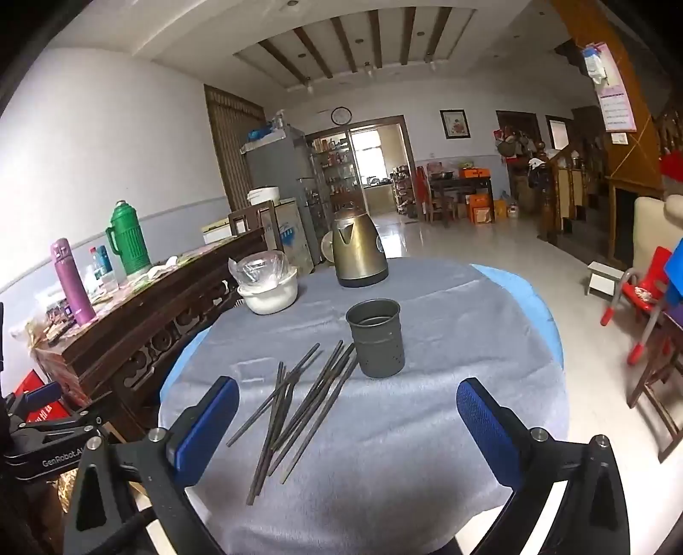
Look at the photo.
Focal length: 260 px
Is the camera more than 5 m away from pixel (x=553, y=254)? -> Nope
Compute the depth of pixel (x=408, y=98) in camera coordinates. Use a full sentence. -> The picture puts pixel (x=408, y=98) at a depth of 3.51 m.
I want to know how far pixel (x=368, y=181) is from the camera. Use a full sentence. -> The distance between the lens and pixel (x=368, y=181) is 4.47 m.
